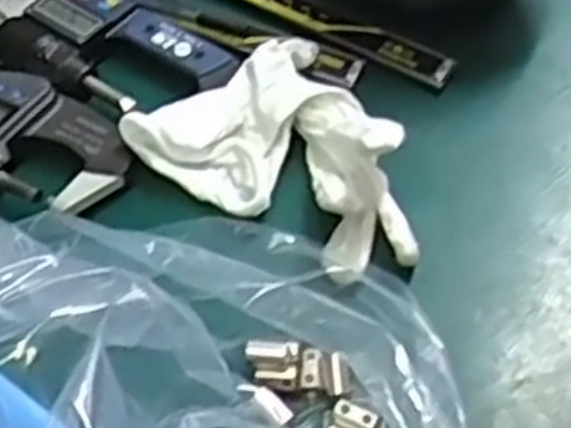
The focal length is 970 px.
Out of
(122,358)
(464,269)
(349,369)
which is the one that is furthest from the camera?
(464,269)

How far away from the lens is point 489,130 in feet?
1.353

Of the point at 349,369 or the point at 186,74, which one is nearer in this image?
the point at 349,369

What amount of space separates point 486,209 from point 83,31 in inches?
7.68

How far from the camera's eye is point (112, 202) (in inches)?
15.51

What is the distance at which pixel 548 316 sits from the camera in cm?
35.5

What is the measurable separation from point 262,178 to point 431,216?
69 millimetres

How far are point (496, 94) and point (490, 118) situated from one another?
1.3 centimetres

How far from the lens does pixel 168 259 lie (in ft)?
1.065

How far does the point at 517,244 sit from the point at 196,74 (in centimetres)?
15.4

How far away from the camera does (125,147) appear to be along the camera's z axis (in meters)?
0.397

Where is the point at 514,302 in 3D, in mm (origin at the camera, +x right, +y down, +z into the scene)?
(83, 32, 359)

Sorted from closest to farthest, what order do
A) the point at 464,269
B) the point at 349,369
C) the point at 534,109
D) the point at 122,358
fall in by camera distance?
1. the point at 122,358
2. the point at 349,369
3. the point at 464,269
4. the point at 534,109

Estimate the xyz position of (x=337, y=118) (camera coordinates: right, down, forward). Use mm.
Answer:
(21, -39, 391)

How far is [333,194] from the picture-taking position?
1.183 ft

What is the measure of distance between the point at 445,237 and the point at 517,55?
0.101m

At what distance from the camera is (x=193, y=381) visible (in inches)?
12.39

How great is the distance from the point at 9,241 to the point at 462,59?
8.55 inches

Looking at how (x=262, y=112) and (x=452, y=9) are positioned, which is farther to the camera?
(x=452, y=9)

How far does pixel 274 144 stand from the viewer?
0.388 m

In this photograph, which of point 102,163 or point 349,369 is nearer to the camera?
point 349,369

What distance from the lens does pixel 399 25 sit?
438 mm

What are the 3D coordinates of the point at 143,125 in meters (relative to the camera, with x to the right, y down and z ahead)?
(-0.057, -0.036, 0.388)
